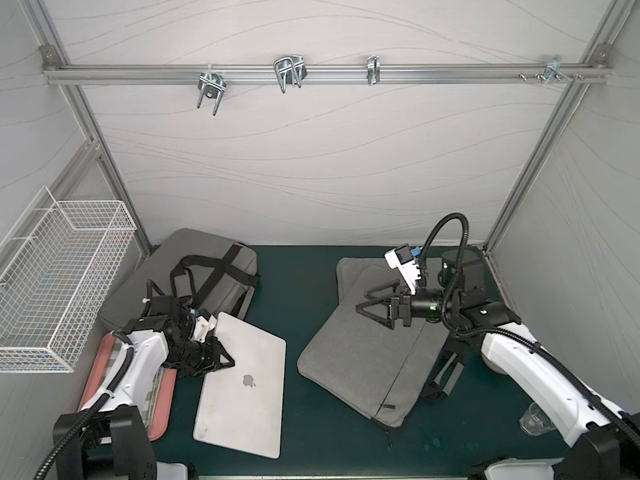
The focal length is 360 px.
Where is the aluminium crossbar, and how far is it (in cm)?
(52, 73), 77.8 cm
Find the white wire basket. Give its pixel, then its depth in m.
(39, 300), 0.705 m
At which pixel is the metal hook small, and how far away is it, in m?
(374, 72), 0.798 m
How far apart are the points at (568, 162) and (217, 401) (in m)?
1.040
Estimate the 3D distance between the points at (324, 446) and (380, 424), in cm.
14.2
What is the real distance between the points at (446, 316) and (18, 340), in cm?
76.2
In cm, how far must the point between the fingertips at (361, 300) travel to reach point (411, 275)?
11.5
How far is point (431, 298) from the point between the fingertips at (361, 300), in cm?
13.8
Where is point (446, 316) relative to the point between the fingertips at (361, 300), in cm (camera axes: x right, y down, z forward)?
13.0, 2.0, -11.3
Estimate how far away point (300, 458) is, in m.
0.810
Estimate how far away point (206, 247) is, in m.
1.169
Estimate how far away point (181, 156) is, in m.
1.002
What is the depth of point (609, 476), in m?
0.410
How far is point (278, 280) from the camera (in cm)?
113.7
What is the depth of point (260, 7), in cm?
73.9
